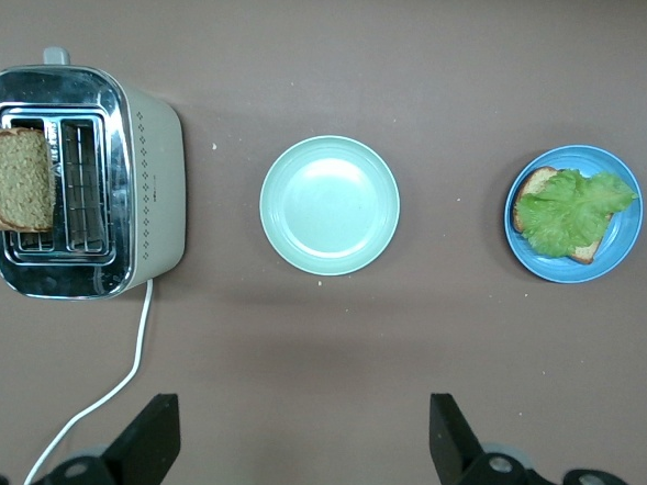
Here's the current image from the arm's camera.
Direction check: does moving the toaster to the bread slice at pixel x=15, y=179 mean going left or right in the image?
left
fingertips short of the toaster after moving the gripper 5.6in forward? (yes/no)
Yes.
Quick check: if the gripper pushes 5in straight ahead, do the fingertips go beyond the bread slice? (yes/no)
No.
